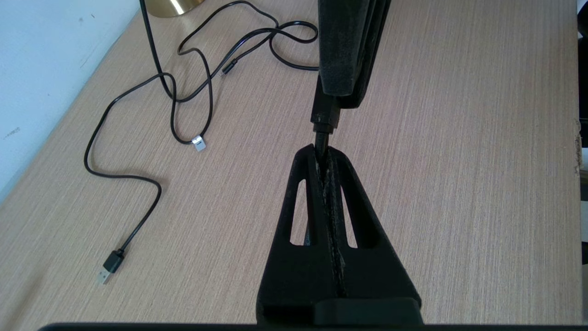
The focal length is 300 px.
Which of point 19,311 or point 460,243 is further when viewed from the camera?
point 19,311

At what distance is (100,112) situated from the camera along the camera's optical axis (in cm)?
37.4

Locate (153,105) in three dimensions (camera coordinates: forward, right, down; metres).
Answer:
(0.362, -0.170, -0.081)

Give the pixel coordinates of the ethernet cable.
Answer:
(321, 138)

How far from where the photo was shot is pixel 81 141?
14.22 inches

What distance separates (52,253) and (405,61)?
41.8cm

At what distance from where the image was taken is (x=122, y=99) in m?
0.38

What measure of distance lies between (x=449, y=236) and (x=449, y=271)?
0.03 metres

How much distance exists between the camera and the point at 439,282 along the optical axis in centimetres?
24.3

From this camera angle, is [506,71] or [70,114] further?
[70,114]

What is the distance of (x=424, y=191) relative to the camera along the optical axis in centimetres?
26.8

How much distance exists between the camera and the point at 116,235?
300 millimetres

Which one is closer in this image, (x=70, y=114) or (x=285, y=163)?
(x=285, y=163)

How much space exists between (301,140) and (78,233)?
250 mm

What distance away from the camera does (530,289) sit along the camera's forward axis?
22.4 cm

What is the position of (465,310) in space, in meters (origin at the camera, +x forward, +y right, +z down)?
(0.230, 0.133, 0.107)

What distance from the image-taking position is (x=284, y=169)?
29.1 cm

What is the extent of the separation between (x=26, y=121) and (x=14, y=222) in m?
0.12
